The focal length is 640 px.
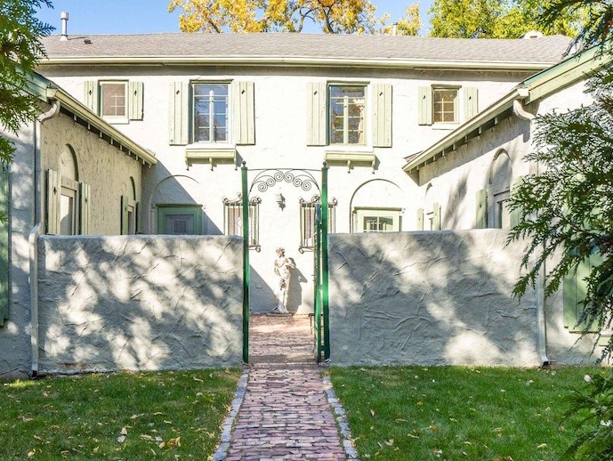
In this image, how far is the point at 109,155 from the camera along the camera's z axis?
506 inches

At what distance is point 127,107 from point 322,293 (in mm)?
9018

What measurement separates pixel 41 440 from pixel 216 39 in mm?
14008

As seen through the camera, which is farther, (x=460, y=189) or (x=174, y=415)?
(x=460, y=189)

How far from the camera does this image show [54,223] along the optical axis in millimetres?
9630

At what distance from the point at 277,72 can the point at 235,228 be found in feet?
13.3

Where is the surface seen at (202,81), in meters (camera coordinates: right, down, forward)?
(-2.63, -3.76, 16.11)

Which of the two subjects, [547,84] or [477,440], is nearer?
[477,440]

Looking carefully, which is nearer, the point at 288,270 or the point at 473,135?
the point at 473,135

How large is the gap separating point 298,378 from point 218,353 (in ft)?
4.31

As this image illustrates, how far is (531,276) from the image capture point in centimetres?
262

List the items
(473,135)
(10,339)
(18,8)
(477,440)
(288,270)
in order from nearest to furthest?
(18,8), (477,440), (10,339), (473,135), (288,270)

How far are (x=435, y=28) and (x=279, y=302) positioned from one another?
1648cm

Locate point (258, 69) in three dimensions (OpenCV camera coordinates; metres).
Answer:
(-1.22, -4.03, 16.16)

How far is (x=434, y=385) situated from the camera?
798cm

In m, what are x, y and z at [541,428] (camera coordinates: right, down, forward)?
(2.17, 1.83, 6.05)

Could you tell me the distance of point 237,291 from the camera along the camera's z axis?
9.22m

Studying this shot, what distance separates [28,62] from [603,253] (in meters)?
2.25

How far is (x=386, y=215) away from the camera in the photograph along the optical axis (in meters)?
16.3

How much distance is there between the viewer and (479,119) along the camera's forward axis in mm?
11133

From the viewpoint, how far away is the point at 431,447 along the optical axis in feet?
18.4

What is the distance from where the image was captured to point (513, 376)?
8.46 meters

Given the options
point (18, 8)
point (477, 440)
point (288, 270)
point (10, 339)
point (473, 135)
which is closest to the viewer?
point (18, 8)
